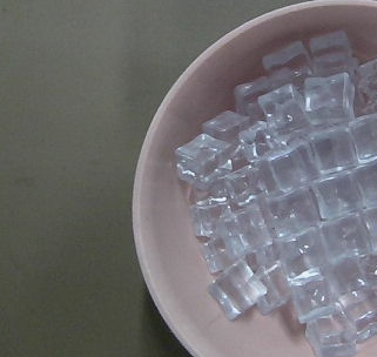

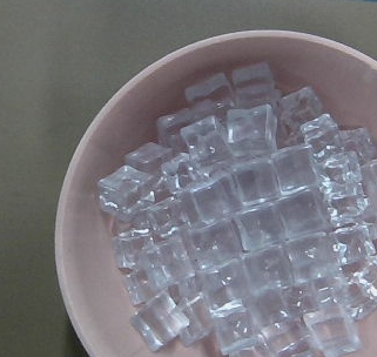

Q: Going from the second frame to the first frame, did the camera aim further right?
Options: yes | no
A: no
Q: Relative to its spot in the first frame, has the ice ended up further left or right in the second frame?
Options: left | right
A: left
